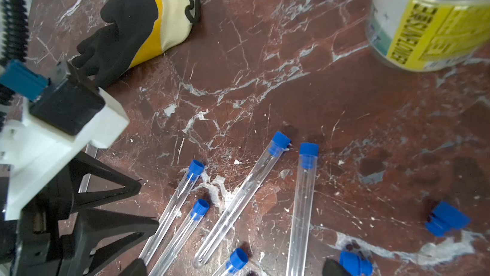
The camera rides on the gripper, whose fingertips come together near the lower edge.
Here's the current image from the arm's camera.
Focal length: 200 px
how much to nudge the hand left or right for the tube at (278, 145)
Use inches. Right by 1.6 in
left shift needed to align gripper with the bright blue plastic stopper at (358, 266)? No
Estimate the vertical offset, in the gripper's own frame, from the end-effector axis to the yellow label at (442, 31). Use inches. Up by 3.7 in
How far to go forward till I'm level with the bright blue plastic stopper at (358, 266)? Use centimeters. 3.8 cm
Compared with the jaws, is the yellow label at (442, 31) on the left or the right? Right
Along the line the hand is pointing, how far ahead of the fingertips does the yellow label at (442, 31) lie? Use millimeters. 73 mm
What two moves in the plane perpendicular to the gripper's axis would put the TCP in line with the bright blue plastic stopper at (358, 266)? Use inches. Right by 3.7 in; down by 2.0 in
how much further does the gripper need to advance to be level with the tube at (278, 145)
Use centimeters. 10.9 cm
